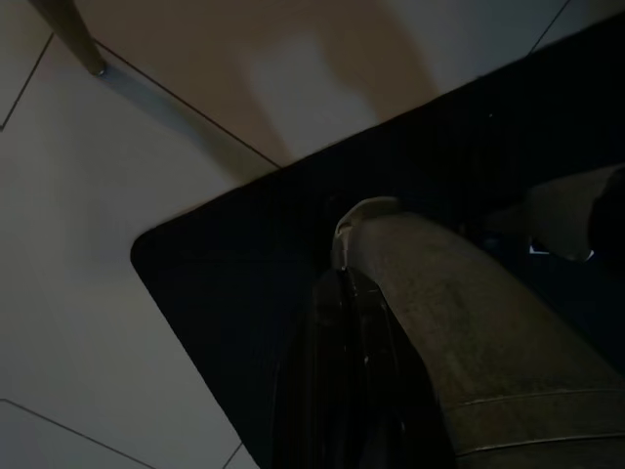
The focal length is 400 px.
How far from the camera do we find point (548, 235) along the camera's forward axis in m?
0.428

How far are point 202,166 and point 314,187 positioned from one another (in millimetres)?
176

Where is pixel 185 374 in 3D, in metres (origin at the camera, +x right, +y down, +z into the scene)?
(-0.217, 0.234, 0.659)

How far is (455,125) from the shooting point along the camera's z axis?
24.95 inches

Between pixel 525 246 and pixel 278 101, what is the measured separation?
1.319 feet

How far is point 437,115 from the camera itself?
2.065 ft

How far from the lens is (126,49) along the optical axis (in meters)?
0.562

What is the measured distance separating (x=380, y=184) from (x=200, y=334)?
1.249 ft

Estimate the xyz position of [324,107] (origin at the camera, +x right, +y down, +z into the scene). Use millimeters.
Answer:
(14, -193, 613)

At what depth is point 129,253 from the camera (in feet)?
2.031

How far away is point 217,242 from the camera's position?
0.630 meters

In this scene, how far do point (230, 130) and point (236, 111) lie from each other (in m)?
0.029

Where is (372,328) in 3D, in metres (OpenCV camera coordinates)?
(0.011, 0.018, 0.077)

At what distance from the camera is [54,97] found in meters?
0.568

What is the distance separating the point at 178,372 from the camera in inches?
25.90

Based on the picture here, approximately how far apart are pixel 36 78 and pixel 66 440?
22.56 inches

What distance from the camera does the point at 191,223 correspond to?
2.038ft

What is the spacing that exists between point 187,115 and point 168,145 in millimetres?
53
